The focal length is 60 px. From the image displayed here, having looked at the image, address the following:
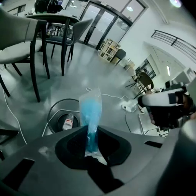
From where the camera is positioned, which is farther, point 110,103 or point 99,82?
point 99,82

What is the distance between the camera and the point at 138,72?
4.61 meters

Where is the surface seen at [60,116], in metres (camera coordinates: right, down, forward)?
(-0.335, 0.171, 0.449)

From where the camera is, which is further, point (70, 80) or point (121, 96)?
point (121, 96)

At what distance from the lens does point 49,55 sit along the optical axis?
0.77m

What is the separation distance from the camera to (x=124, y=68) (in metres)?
3.61

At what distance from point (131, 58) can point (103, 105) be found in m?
4.38

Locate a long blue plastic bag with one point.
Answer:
(92, 108)

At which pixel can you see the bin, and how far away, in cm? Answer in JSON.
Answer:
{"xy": [52, 113], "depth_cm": 43.6}

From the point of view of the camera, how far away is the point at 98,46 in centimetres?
284.8

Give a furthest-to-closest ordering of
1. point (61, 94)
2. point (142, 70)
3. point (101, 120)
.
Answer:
point (142, 70)
point (101, 120)
point (61, 94)

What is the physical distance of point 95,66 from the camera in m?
1.40

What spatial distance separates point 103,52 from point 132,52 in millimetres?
2487

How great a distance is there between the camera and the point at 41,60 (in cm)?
62.9

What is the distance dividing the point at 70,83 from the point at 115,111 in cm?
78.2

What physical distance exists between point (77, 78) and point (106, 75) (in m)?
0.84

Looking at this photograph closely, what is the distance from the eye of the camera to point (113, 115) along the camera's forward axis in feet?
2.70

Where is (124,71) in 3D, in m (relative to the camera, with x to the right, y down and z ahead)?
(1.458, -1.423, 2.949)

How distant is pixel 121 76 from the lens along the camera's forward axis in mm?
2151
